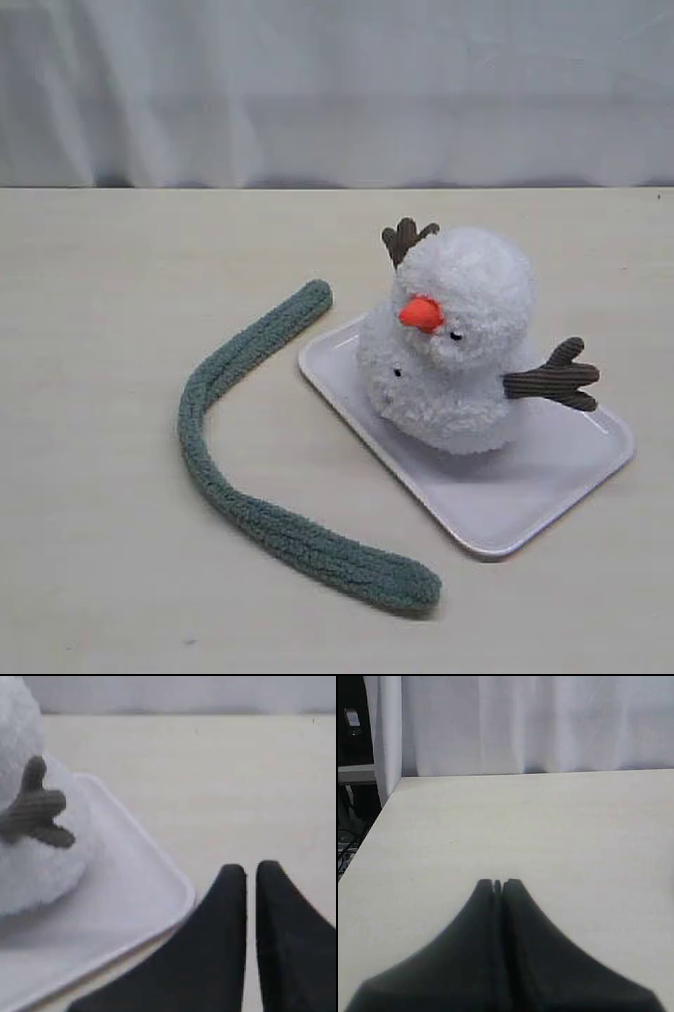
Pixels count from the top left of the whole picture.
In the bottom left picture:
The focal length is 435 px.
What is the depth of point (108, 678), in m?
0.66
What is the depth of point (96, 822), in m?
0.46
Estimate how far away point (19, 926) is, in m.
0.35
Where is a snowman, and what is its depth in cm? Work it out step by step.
Pixel: (4, 785)
Edge pixels: (22, 679), (22, 910)
Apparent span = 910 − 679 = 231 px
Real span ≈ 17.2 cm
Distance from the camera = focal length × real span / apparent span = 435 × 17.2 / 231 = 32.4 cm
